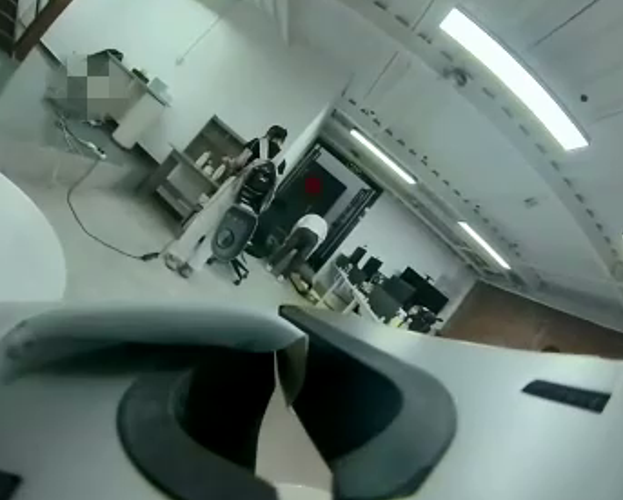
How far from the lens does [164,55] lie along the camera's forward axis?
2.636 metres

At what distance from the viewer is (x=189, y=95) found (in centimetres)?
277.4

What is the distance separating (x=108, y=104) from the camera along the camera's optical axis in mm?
2454

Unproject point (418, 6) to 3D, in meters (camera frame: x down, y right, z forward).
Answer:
(-1.777, 0.906, 1.528)

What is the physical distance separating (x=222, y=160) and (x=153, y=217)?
1006 mm

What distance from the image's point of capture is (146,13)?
2463mm

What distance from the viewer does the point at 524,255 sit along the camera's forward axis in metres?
4.256

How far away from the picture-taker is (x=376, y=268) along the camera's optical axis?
13.088ft

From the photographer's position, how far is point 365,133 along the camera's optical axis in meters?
3.607

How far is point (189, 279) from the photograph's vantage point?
7.461ft

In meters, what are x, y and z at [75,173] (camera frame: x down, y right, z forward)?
(-0.486, -1.794, 1.589)

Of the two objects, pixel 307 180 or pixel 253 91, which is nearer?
pixel 253 91

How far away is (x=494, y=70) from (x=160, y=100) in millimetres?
3120

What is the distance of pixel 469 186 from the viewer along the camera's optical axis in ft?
12.021

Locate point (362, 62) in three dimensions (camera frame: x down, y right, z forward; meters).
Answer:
(-2.078, 0.646, 2.644)

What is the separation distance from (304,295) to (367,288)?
1.603 metres

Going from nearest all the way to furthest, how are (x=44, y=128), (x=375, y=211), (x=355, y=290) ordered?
(x=44, y=128), (x=355, y=290), (x=375, y=211)

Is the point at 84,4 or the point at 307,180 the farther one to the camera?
the point at 307,180

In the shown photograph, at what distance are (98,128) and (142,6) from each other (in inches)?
84.25

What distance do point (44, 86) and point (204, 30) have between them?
2128mm

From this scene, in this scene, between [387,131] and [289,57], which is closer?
[289,57]

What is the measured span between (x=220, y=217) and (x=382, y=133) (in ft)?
9.682

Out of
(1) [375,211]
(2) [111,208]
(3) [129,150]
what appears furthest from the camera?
(1) [375,211]
